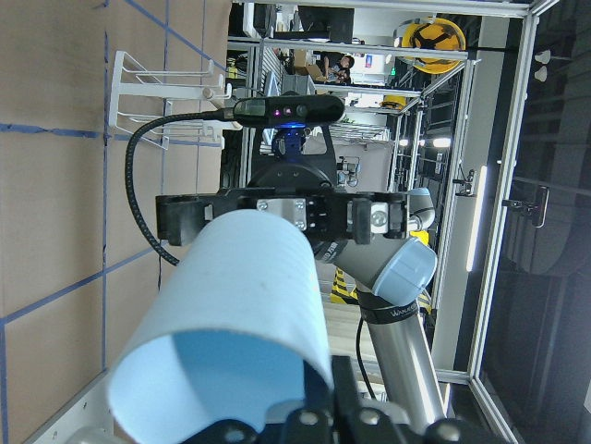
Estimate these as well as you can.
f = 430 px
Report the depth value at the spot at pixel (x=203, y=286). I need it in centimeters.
About 13.5 cm.

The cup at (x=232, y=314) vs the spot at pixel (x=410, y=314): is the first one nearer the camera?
Yes.

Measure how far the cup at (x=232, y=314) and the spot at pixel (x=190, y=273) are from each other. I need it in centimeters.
Somewhere around 3.2 cm.

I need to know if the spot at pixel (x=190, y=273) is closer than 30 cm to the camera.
Yes.

